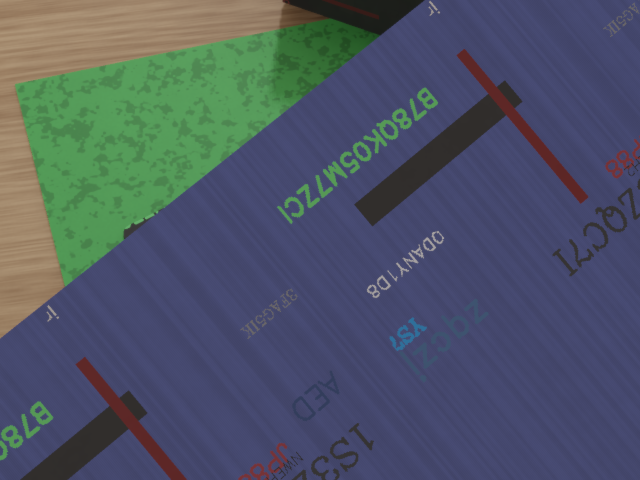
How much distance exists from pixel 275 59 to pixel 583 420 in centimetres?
25.4

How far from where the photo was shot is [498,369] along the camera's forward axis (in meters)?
0.386

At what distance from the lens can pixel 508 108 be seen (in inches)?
15.61

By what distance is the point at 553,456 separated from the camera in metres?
0.385

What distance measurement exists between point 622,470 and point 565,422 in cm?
1.4

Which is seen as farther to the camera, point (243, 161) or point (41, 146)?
point (41, 146)

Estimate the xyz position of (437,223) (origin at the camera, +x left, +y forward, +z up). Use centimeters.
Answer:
(-2.2, 38.9, 0.3)

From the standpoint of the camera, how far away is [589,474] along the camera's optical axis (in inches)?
15.18

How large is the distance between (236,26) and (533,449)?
26.9 cm

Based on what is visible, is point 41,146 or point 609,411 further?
point 41,146

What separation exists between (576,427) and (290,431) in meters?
0.053

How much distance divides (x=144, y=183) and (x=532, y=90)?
0.216m

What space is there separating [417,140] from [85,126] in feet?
0.754

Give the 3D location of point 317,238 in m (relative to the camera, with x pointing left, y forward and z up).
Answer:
(0.000, 0.384, 0.000)

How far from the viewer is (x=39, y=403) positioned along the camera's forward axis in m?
0.367

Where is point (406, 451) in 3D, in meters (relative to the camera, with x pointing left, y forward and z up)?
(-0.015, 0.379, -0.038)

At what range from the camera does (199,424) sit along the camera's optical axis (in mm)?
372

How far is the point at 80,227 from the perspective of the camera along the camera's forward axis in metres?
0.586

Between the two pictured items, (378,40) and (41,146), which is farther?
(41,146)

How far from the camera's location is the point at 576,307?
0.392m

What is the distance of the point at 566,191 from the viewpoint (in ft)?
1.298
